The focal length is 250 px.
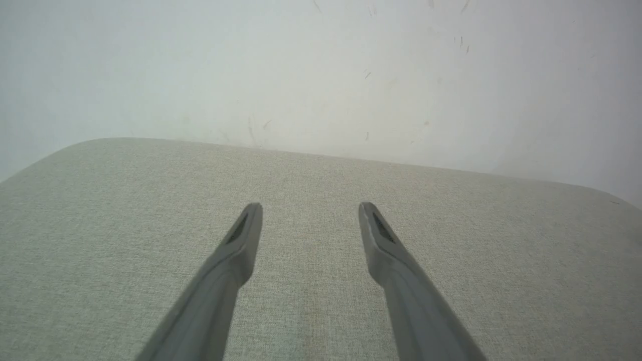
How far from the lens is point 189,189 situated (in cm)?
29.0

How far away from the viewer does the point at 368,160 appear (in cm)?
41.1

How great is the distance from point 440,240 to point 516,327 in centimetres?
9.2

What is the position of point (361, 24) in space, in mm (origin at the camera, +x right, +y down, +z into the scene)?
(79, -277, 456)

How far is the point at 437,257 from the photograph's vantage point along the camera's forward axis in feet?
0.779

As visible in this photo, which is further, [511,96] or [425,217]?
[511,96]

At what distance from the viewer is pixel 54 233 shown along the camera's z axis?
0.700ft

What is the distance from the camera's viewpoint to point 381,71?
1.642ft

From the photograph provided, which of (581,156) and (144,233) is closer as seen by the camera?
(144,233)

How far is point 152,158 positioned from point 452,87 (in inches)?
22.46

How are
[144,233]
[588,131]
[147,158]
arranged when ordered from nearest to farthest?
1. [144,233]
2. [147,158]
3. [588,131]

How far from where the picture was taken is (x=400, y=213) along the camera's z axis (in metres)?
0.289

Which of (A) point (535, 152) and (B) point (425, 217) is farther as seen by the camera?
(A) point (535, 152)

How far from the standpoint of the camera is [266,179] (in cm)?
32.8

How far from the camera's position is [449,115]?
549 mm

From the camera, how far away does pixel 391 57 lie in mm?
487

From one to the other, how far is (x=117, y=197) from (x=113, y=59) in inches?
15.31

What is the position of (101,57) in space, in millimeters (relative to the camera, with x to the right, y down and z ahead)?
(-439, -234, 478)

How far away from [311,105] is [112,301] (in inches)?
18.15

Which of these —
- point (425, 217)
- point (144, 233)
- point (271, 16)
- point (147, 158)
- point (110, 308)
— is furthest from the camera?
point (271, 16)

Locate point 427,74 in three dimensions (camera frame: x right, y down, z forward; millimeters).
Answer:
(223, -203, 502)

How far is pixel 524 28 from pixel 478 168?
0.313 m

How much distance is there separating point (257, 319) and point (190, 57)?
0.505 metres
